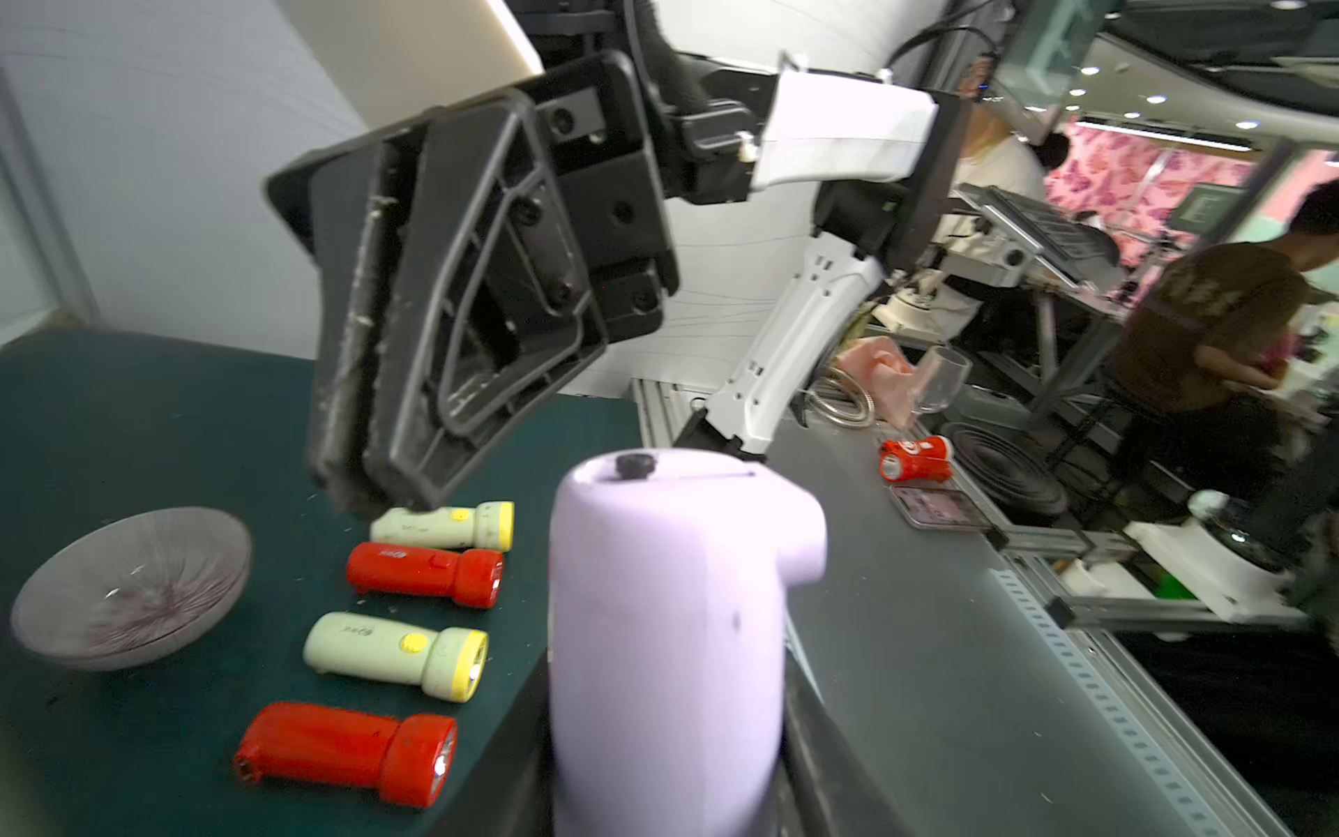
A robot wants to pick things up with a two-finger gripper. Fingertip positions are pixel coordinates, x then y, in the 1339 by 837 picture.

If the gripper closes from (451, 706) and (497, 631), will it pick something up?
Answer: No

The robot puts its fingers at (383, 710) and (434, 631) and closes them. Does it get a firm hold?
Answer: Yes

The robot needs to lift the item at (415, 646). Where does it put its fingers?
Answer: [[402, 720], [407, 619]]

